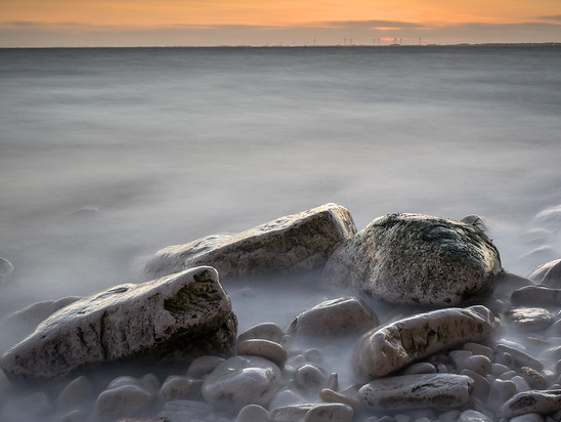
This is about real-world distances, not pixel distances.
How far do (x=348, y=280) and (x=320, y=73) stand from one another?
23.8 metres

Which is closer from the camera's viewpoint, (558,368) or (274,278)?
(558,368)

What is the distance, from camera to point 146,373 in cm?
305

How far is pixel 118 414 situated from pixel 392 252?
1.79m

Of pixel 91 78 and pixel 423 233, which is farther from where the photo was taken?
pixel 91 78

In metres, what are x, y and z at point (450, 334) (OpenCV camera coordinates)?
(0.80, 0.58, 3.01)

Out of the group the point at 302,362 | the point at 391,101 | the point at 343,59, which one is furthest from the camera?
the point at 343,59

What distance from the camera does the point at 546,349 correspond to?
3137 millimetres

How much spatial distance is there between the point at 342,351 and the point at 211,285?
0.74 metres

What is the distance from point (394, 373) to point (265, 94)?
17289 mm

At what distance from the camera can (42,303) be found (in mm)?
3946

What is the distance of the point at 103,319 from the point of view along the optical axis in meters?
3.11

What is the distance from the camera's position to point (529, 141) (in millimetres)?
11189

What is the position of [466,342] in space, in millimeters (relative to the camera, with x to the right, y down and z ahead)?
(894, 633, 3065)

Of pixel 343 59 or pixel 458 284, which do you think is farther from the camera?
pixel 343 59

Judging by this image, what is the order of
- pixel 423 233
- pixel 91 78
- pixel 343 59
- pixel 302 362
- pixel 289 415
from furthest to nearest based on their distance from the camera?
1. pixel 343 59
2. pixel 91 78
3. pixel 423 233
4. pixel 302 362
5. pixel 289 415

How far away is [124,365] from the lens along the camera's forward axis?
306 cm

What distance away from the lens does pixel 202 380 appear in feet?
9.62

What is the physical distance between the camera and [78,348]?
3.07 meters

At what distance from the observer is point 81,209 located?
6.91 meters

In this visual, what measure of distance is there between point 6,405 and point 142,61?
110 ft

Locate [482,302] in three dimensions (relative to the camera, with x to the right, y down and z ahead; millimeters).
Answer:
(1142, 518, 3599)

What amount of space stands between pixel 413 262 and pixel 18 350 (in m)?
2.13
